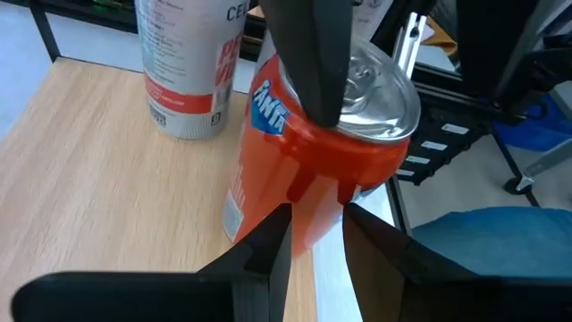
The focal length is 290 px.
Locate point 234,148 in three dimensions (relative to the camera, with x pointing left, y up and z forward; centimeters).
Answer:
(4.1, 1.2, 21.9)

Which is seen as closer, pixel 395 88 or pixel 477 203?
pixel 395 88

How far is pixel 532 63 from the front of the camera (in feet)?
1.29

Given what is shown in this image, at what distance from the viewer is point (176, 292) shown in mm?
35

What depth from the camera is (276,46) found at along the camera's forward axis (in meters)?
0.07

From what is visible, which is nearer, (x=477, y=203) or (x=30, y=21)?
(x=30, y=21)

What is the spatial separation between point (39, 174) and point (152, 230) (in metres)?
0.07

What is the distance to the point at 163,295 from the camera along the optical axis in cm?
3.5

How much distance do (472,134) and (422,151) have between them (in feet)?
0.26

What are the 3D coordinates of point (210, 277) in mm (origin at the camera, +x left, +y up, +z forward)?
(10, -14, 35)

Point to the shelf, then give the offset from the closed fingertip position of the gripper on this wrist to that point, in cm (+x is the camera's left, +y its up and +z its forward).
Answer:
[108,161], offset (12.7, 2.1, 7.6)

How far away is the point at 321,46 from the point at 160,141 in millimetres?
169

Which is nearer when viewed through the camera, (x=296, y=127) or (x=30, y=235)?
(x=296, y=127)

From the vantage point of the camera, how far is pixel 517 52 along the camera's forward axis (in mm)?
100

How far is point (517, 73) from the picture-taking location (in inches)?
16.25

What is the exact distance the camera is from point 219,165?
0.21m

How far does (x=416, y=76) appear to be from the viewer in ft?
1.38
